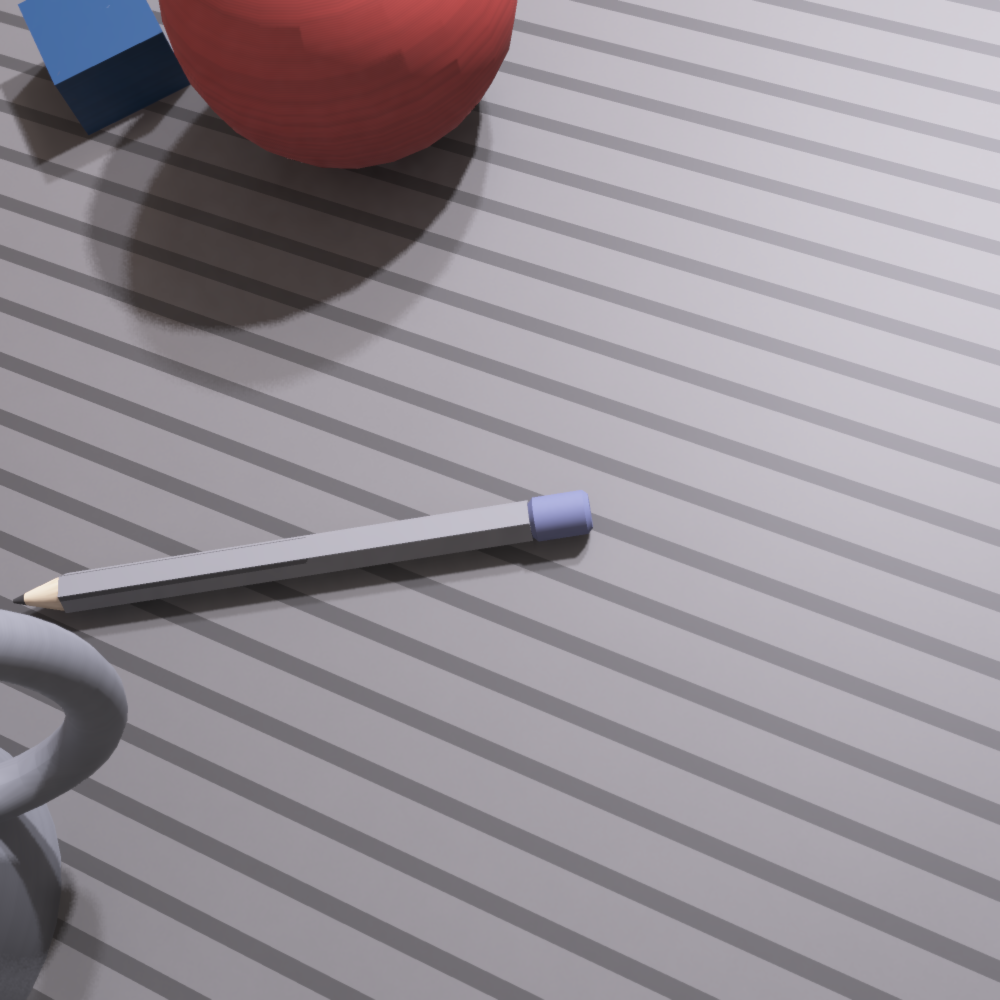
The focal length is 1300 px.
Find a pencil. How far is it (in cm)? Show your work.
Pixel: (317, 553)
Endpoints: (13, 602), (590, 510)
Apparent span = sqrt((590 - 13)^2 + (602 - 510)^2) = 584 px
True span ≈ 11.9 cm
Distance = focal length * true span / apparent span = 1300 * 11.9 / 584 = 26.5 cm
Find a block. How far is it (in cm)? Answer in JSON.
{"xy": [104, 56], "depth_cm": 30.4}
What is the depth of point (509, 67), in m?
0.31
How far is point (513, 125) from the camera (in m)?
0.30
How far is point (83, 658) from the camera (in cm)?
19.4
